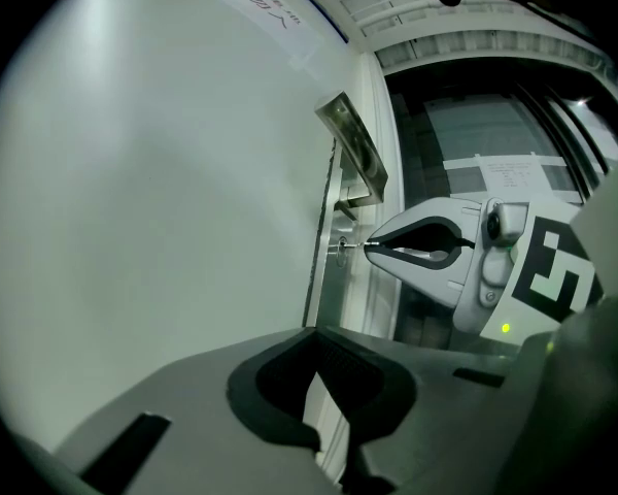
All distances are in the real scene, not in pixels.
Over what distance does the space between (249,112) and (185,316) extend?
0.530ft

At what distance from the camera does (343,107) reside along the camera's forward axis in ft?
0.283

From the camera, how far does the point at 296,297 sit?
147mm

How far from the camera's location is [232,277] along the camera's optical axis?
0.336 feet

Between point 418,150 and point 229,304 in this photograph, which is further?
point 418,150

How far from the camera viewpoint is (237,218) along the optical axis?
0.106 metres

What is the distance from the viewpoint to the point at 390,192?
272mm

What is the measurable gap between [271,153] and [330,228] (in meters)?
0.097

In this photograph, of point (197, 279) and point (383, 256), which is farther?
point (383, 256)

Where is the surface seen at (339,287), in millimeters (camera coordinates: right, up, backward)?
(37, -49, -185)

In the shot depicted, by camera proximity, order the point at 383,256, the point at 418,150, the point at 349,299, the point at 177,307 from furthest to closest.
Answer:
the point at 418,150 > the point at 349,299 > the point at 383,256 > the point at 177,307

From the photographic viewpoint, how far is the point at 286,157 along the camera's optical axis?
140mm

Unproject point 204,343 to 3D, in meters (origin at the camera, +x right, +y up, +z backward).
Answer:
(-0.070, -0.063, -0.083)

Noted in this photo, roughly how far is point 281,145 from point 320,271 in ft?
0.436

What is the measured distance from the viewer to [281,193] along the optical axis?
13.6 cm

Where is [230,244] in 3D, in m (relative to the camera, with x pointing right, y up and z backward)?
(-0.055, 0.002, -0.102)

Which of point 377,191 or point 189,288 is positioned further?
point 377,191

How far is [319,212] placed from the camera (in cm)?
17.6

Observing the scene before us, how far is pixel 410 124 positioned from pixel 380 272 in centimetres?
86.4

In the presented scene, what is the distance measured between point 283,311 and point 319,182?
0.486 ft

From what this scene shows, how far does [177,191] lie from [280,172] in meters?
0.086

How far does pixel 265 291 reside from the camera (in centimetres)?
12.2

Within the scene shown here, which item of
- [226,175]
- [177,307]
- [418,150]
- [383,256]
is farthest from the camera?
[418,150]
